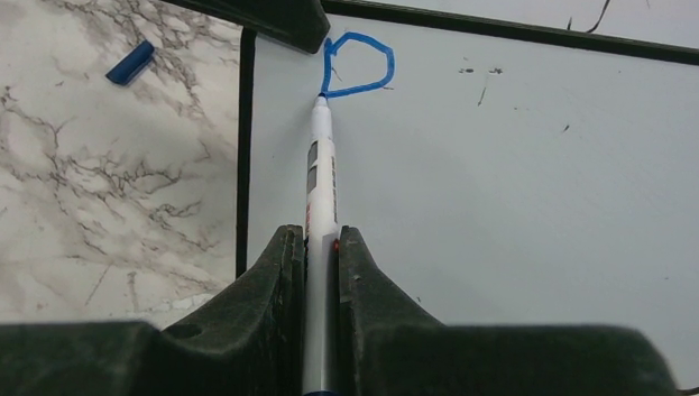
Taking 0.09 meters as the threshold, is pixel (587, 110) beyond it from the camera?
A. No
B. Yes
B. Yes
